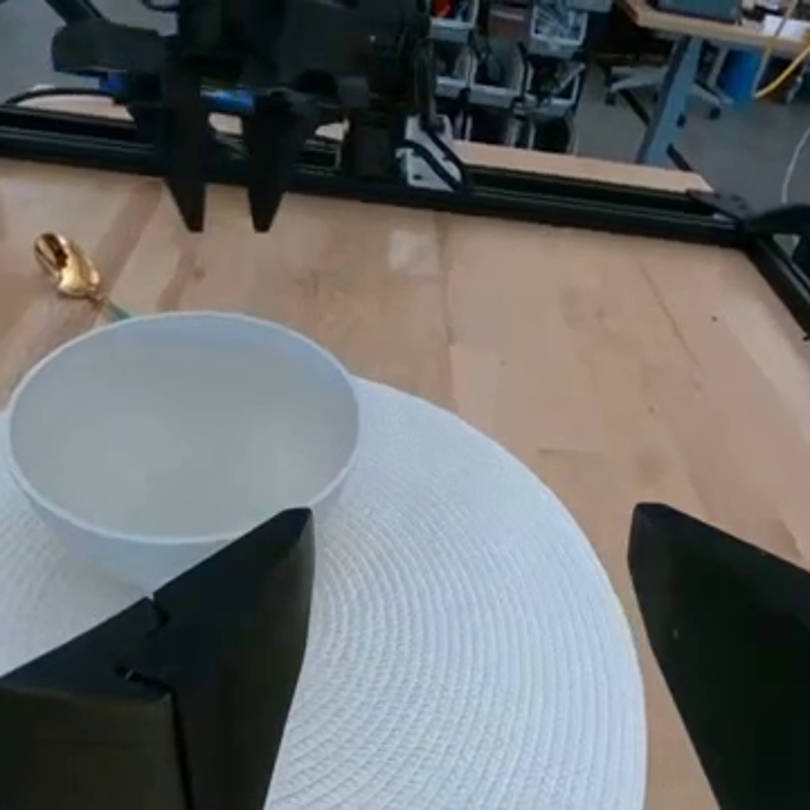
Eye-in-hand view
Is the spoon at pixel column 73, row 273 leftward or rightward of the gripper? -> Left
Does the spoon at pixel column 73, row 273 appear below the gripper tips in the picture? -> No
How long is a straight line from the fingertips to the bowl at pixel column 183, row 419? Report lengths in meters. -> 0.284 m
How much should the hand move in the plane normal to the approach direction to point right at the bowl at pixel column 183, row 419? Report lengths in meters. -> Left: 0.120 m / down: 0.079 m
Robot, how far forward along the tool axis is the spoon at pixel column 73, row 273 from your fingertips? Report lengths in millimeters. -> 380 mm
